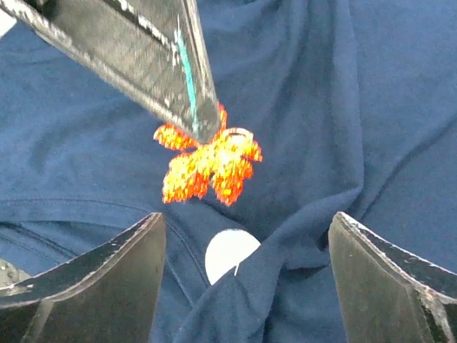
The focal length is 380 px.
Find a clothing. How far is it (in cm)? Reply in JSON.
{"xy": [417, 82], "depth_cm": 30.2}
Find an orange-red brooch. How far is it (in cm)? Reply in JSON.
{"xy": [215, 165], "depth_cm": 15.9}
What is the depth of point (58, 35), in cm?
12.0
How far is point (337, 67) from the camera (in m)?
0.27
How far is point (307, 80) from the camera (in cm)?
29.5
